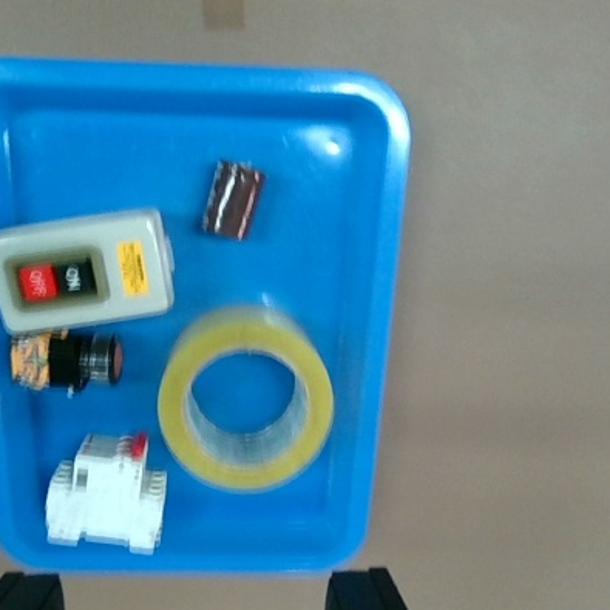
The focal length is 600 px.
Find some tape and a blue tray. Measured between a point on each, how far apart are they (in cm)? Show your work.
Tape: pixel (244, 462), depth ≈ 39.7 cm
Blue tray: pixel (54, 139), depth ≈ 36.2 cm
Difference across the image ≈ 23.2 cm
Depth difference = 39.7 − 36.2 = 3.5 cm
Total distance = √(difference across the image² + depth difference²) = √(23.2² + 3.5²) = 23.5 cm
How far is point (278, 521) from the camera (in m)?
0.456
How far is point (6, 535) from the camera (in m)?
0.417
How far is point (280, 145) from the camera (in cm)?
36.8
